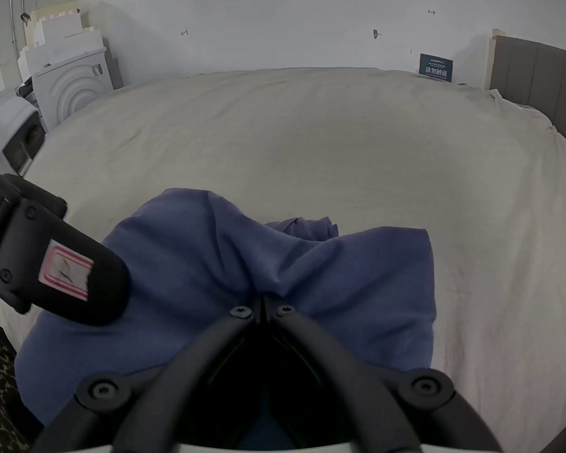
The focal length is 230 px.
extra camera distance the spot at pixel (82, 92) compared to the spot at pixel (174, 335)	68.8 centimeters
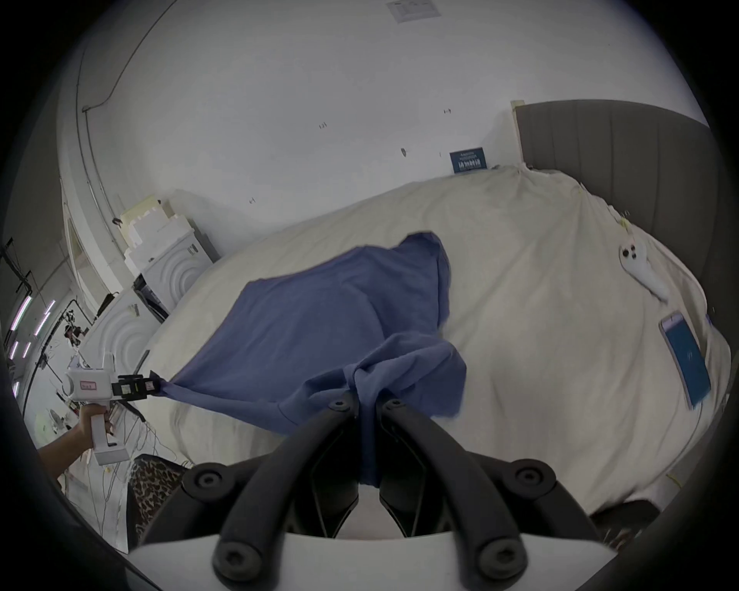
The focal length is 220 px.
extra camera distance the spot at pixel (221, 139) compared to the spot at pixel (549, 298)	68.5 centimeters
